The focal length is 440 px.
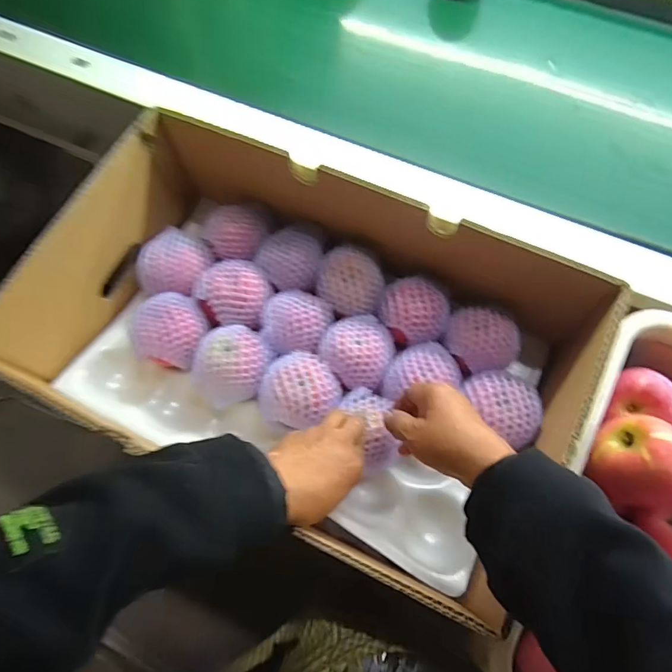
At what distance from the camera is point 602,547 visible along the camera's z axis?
229 millimetres

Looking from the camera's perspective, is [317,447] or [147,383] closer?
[317,447]

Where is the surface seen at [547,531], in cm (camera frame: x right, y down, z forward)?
(12.2, 11.4, 23.8)

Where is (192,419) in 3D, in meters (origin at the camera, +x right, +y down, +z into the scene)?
(-0.155, 0.094, 0.477)

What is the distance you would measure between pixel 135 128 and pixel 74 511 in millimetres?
380

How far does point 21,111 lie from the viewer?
736 mm

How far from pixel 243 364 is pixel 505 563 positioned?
0.965 ft

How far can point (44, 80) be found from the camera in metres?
0.71

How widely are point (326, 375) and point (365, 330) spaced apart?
0.06m

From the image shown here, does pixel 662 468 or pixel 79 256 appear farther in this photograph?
pixel 79 256

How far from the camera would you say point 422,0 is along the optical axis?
0.64 metres

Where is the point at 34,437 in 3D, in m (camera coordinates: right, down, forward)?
(-1.039, 0.358, 1.522)

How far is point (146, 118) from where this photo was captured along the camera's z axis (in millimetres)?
467

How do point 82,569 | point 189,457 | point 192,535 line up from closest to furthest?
point 82,569
point 192,535
point 189,457

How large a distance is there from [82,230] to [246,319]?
6.90 inches

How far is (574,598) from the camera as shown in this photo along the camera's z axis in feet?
0.73

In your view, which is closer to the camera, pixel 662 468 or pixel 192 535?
pixel 192 535

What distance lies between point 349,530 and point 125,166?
16.42 inches

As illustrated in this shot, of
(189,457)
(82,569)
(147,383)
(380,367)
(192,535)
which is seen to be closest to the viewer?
(82,569)

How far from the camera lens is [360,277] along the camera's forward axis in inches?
18.61

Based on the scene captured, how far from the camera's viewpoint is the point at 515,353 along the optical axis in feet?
1.48

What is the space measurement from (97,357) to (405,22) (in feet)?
2.02

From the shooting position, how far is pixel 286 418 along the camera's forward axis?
16.91 inches
